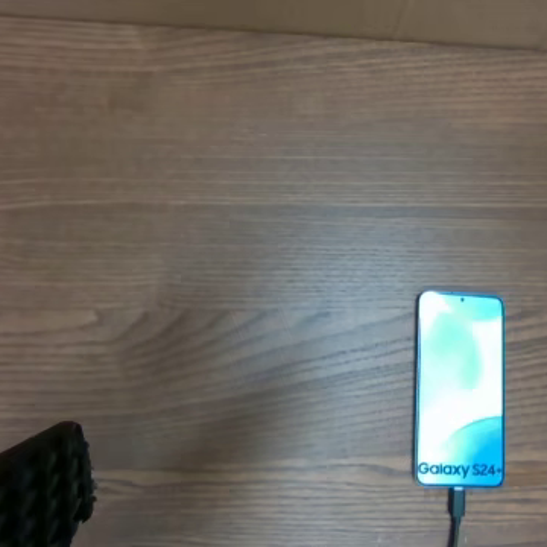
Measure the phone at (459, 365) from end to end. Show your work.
Actual size ≈ 15.7 cm
Edges: (459, 294), (459, 485)
Size in the image = 485 - 294 = 191 px
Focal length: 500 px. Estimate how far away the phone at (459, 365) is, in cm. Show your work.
Depth = focal length × actual size / size in the image = 500 × 15.7 / 191 = 41.1 cm
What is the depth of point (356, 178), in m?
0.438
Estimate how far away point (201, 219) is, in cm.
41.6
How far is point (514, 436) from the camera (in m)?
0.419
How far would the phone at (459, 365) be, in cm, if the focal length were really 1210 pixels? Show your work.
Depth = focal length × actual size / size in the image = 1210 × 15.7 / 191 = 99.5 cm
